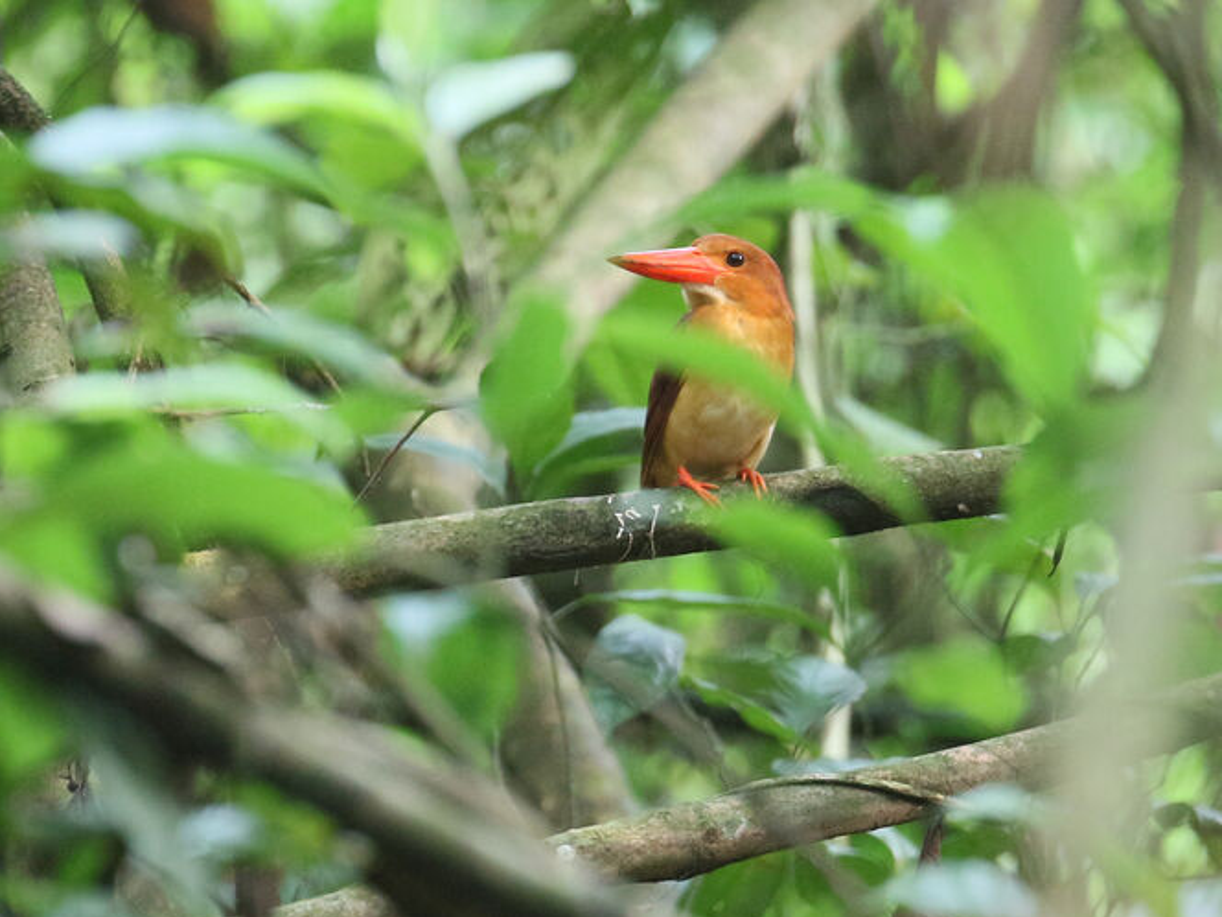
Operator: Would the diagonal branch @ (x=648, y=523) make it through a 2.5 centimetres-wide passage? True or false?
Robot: False.
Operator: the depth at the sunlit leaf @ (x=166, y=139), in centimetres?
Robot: 98.9 centimetres.
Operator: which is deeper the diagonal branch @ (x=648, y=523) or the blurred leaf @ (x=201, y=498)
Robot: The diagonal branch.
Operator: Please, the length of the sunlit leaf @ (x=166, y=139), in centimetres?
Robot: 11.9 centimetres.
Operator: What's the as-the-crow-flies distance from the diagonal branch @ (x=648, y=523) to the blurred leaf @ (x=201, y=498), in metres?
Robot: 0.611 metres.
